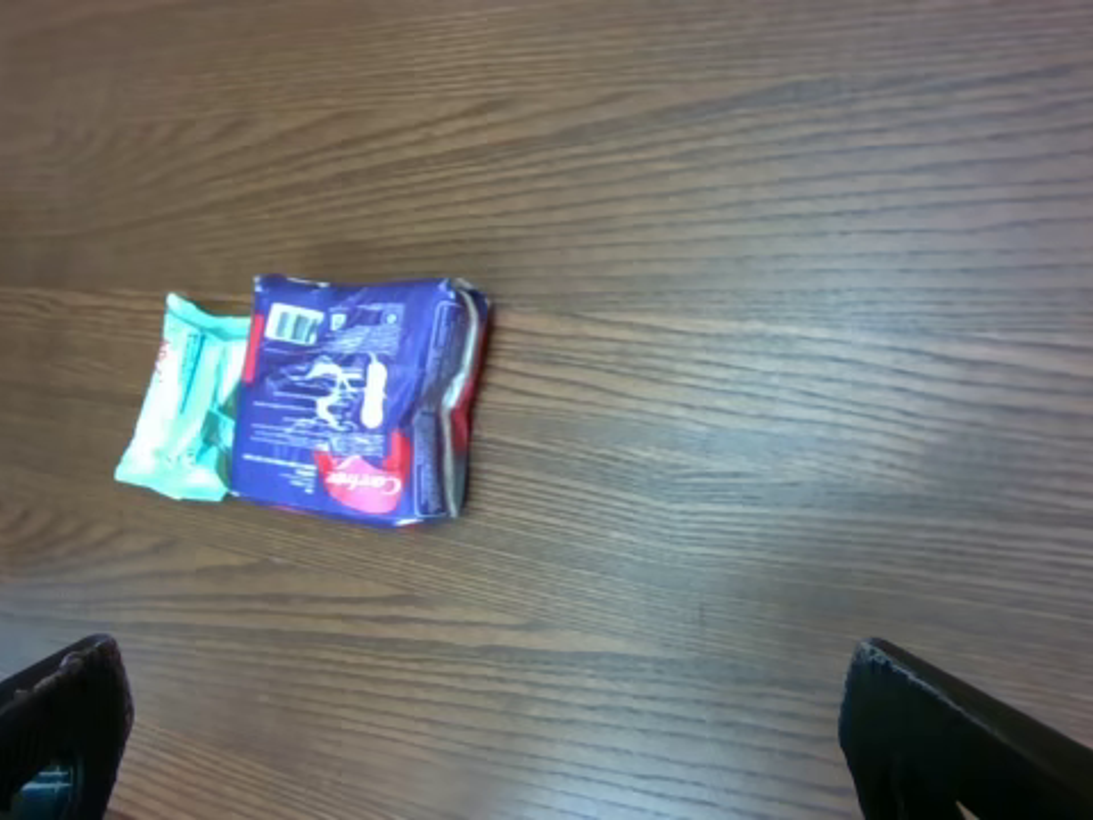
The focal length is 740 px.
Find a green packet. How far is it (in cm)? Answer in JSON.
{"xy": [176, 458], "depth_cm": 44.7}
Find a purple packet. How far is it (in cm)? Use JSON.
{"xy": [363, 363], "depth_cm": 37.2}
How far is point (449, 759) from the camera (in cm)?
39.6
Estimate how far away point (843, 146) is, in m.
0.347
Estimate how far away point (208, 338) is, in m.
0.455
